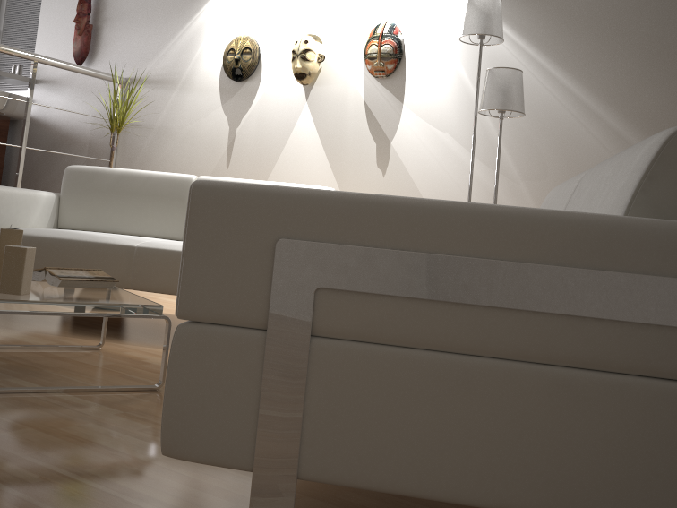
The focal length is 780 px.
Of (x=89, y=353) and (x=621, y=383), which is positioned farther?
(x=89, y=353)

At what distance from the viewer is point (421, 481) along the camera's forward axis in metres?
1.08

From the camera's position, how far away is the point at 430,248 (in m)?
1.07

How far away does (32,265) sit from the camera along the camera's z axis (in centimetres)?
232

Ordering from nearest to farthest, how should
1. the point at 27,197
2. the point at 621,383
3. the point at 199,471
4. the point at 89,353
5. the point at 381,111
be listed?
the point at 621,383
the point at 199,471
the point at 89,353
the point at 27,197
the point at 381,111

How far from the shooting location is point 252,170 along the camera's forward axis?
4.99 meters

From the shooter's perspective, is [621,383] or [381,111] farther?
[381,111]

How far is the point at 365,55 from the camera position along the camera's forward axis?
14.8 feet

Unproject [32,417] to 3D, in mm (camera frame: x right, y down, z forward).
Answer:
(-749, 395, 1974)

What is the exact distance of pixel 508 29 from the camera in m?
4.07

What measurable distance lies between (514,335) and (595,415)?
0.45 ft

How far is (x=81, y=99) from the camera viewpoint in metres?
5.95

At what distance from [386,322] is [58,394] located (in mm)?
1444

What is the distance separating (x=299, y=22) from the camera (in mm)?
4822

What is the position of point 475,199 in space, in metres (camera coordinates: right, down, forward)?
(0.72, -0.29, 4.15)

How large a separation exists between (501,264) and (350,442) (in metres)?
0.31

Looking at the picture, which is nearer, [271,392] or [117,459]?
[271,392]

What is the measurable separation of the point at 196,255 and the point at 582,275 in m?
0.53

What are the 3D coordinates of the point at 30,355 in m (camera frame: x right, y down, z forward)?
(-1.05, 0.34, 2.73)

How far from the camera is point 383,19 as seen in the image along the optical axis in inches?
176

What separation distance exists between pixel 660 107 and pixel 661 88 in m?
0.09

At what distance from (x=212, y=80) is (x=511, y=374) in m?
4.48

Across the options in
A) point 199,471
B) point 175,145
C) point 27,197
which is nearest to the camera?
point 199,471
